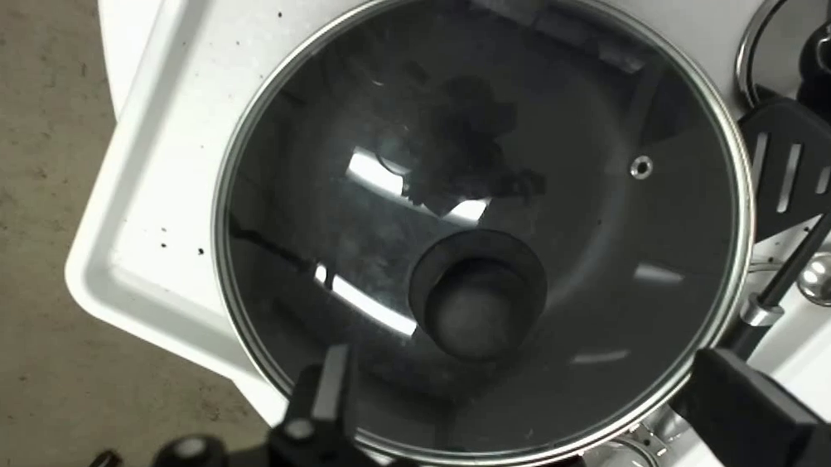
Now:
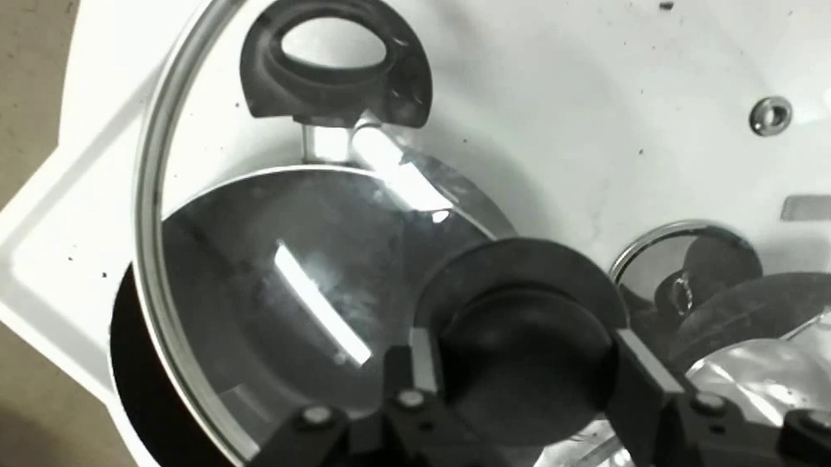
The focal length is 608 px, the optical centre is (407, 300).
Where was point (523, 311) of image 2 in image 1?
moved
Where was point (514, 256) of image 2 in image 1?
moved
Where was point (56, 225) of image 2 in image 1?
[141, 212]
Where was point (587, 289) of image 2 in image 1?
moved
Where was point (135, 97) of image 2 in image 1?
[178, 33]
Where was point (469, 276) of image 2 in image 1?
moved
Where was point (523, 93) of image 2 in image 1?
out of view
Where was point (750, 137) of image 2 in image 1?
out of view
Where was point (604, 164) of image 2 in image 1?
out of view
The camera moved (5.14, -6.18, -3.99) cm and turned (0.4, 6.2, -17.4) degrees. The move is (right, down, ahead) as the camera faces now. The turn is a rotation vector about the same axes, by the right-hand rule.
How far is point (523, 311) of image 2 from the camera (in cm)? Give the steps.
Same point in image 1: it moved, so can't triangulate
Depth ≈ 15.4 cm
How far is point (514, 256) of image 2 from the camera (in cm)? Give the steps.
Same point in image 1: it moved, so can't triangulate
Depth ≈ 17.0 cm
